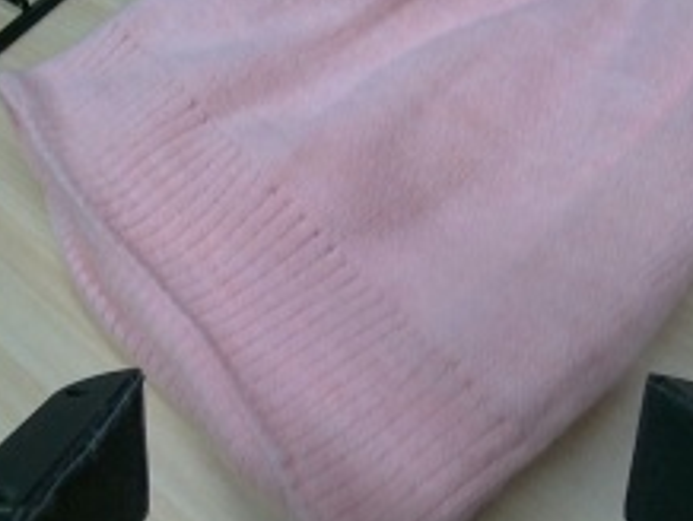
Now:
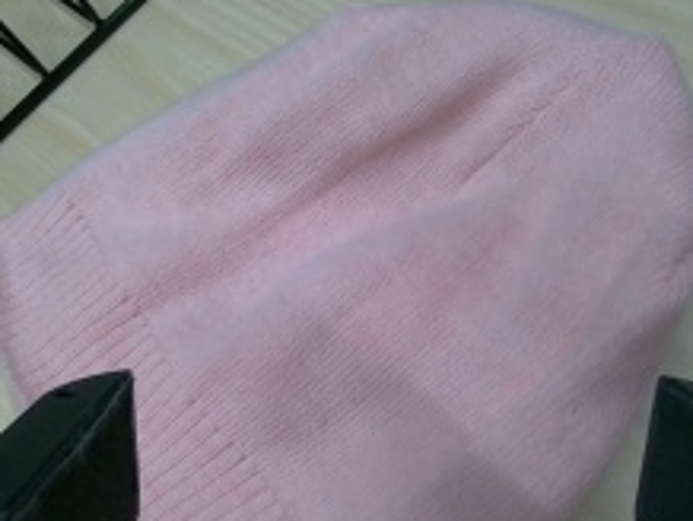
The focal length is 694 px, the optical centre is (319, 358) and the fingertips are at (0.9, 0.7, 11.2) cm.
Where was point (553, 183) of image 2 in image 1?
out of view
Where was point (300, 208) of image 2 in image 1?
[377, 20]
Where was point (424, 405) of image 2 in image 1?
[533, 175]
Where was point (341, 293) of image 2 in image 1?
[435, 71]
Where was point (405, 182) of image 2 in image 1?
out of view
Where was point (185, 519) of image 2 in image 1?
[269, 310]
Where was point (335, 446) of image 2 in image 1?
[435, 231]
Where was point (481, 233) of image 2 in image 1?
[578, 11]
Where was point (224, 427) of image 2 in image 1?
[310, 213]
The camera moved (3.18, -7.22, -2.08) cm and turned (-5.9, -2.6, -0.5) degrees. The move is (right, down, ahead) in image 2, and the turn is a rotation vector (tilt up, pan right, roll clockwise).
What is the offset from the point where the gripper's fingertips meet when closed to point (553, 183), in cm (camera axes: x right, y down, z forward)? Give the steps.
Same point in image 1: out of view, so can't triangulate
Depth by eye ≈ 18.3 cm
Right of the camera = (x − centre x) × depth / focal length = (553 − 319) × 18.3 / 694 = 6.2 cm
Down from the camera = (y − centre y) × depth / focal length = (183 − 358) × 18.3 / 694 = -4.6 cm
From the fingertips = (right, down, depth) − fingertips = (6.2, -4.6, 18.3) − (0.9, 0.7, 11.2) = (5.3, -5.3, 7.1) cm
Is that point where the fingertips would close? no
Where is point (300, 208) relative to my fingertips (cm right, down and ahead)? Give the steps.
Same point in image 1: (377, 20)
Lens distortion: small
With the camera's turn undone = (377, 20) rotated by (5.9, 2.6, 0.5) degrees = (417, -75)
Disparity in y = -75 − 208 = -283 px
Pixels from centre = -75 − 358 = -433 px
Depth = (focal length × move down − pixels from centre × move ahead) / disparity = (694 × (-7.22) − (-433) × (-2.08)) / (-283) = (-5010.68 − 900.64) / (-283) = -5911.32 / (-283) = 20.9 cm
Right of the camera = (x − centre x) × depth / focal length = (300 − 319) × 20.9 / 694 = -0.6 cm
Down from the camera = (y − centre y) × depth / focal length = (208 − 358) × 20.9 / 694 = -4.5 cm
From the fingertips = (right, down, depth) − fingertips = (-0.6, -4.5, 20.9) − (0.9, 0.7, 11.2) = (-1.5, -5.2, 9.7) cm
Is that point where the fingertips would close? no
